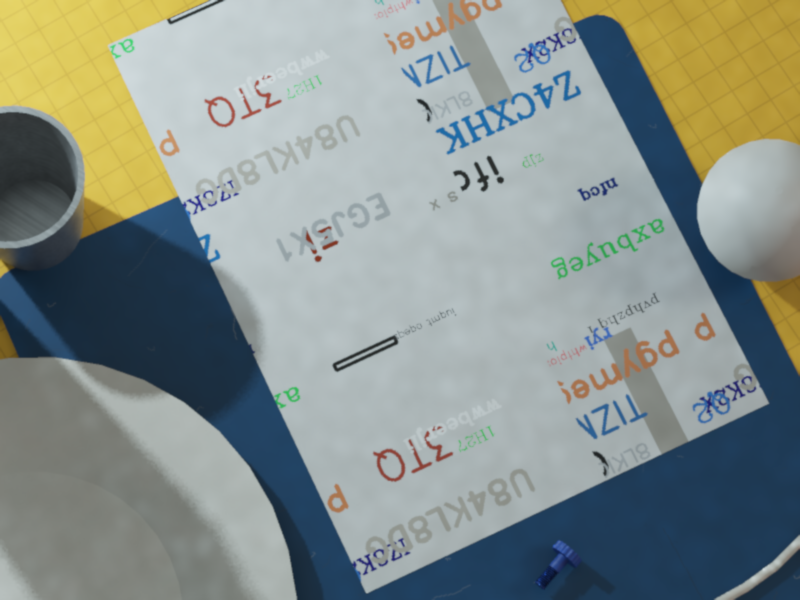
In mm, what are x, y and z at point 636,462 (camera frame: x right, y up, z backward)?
(111, -76, -1249)

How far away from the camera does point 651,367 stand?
4.133ft

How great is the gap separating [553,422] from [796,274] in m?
0.133

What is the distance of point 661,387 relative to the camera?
1.257 meters

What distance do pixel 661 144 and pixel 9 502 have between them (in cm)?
35.5

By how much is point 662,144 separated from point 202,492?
0.279m

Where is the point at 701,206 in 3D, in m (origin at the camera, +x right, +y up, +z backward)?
(0.140, 0.043, -1.237)

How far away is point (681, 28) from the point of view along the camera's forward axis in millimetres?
1301

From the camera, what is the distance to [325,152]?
128.6 cm

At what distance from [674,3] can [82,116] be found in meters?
0.295

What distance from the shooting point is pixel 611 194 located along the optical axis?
1.280 metres

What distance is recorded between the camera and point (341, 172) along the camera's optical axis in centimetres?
128.3

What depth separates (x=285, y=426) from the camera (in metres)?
1.253

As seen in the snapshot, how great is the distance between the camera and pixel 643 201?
4.197 ft
